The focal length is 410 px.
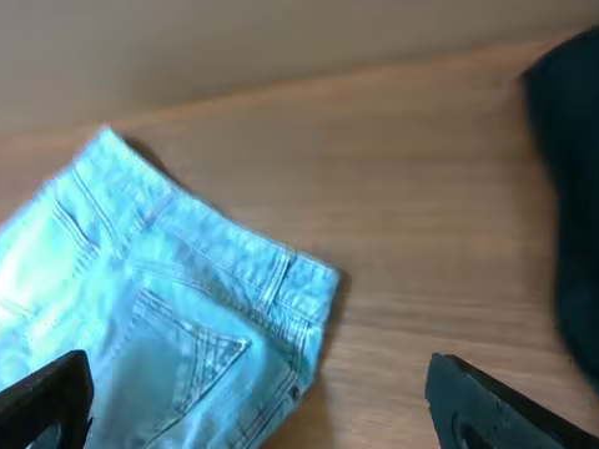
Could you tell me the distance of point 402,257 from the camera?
29.7cm

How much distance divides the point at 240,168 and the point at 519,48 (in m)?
0.254

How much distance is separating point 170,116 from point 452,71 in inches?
11.85

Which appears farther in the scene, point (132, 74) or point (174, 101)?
point (174, 101)

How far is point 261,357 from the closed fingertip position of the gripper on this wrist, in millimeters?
187

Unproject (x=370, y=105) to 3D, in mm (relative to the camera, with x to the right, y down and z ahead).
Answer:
(62, -106, 364)

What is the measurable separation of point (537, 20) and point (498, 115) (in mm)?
82

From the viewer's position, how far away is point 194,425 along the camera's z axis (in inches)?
10.36

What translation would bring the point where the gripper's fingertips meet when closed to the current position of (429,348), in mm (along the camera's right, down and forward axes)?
(90, 45, 171)

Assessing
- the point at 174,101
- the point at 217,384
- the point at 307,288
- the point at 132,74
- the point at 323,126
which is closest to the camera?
the point at 217,384

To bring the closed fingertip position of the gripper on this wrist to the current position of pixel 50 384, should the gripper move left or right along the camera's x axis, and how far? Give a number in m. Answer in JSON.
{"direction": "left", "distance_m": 0.039}

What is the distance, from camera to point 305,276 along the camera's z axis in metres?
0.304

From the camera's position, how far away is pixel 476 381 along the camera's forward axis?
0.079 m

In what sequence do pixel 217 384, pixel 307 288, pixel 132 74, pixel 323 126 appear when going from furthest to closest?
1. pixel 132 74
2. pixel 323 126
3. pixel 307 288
4. pixel 217 384

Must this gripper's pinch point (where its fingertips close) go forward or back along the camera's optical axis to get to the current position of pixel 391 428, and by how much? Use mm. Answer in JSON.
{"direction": "forward", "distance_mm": 160}

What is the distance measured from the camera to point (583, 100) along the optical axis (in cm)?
22.9

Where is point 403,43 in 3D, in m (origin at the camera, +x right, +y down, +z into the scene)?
(0.089, -0.156, 0.354)

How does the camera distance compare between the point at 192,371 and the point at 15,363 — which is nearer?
the point at 192,371

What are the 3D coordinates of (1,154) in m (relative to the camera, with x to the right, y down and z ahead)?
(-0.454, -0.108, 0.579)

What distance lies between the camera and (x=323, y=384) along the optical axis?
0.915 ft

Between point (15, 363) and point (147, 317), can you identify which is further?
point (15, 363)

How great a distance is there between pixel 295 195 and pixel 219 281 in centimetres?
9.8

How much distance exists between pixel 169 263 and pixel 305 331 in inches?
5.30

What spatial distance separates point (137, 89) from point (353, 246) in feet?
1.013

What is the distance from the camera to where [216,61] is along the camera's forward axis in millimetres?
393

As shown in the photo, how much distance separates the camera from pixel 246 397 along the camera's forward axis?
0.863 feet

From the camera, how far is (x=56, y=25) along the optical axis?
362 millimetres
